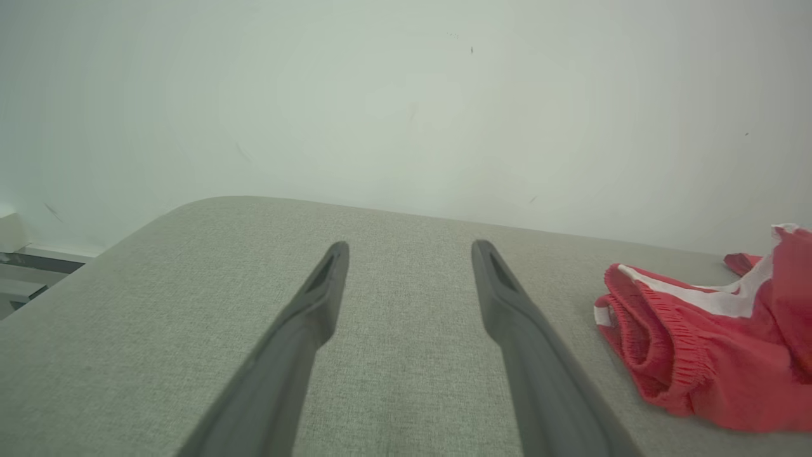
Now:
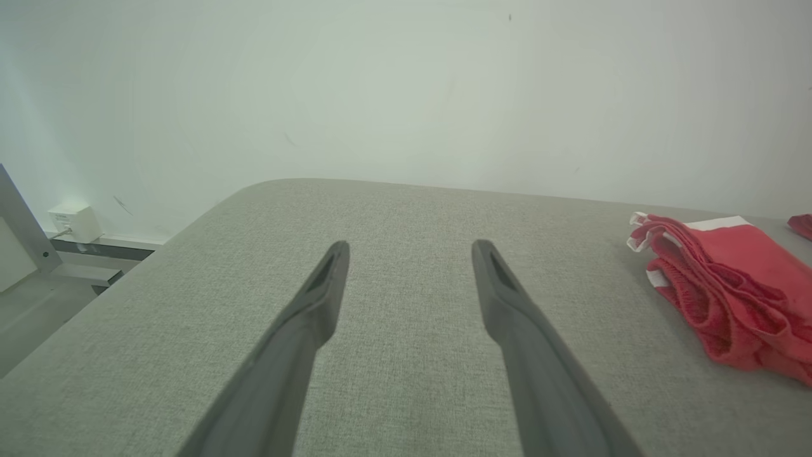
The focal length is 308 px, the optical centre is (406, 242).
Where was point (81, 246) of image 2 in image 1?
[3, 255]
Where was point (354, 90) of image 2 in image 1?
[313, 109]
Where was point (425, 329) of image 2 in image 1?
[356, 375]
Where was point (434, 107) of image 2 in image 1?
[394, 131]
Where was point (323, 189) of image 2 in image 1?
[271, 210]
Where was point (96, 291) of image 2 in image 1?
[15, 306]
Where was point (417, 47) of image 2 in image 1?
[378, 72]
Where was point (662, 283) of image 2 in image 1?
[605, 322]
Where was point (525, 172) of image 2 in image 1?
[482, 200]
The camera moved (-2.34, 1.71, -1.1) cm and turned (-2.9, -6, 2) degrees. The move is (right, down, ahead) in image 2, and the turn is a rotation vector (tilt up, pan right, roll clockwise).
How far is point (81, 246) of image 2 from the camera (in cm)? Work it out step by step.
Same point in image 1: (3, 255)
Lens distortion: too large to triangulate
Depth ≈ 77.5 cm
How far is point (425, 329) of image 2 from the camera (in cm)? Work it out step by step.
Same point in image 1: (356, 375)
Lens distortion: small
With the camera's turn undone = (356, 375) rotated by (2.9, 6, -2) degrees = (394, 357)
Disparity in x = 394 - 425 = -31 px
Pixels from centre = 394 - 406 = -12 px
Depth = (focal length * move right - pixels from centre * move ahead) / disparity = (308 * (-2.34) - (-12) * (-1.1)) / (-31) = (-720.72 - 13.2) / (-31) = -733.92 / (-31) = 23.7 cm
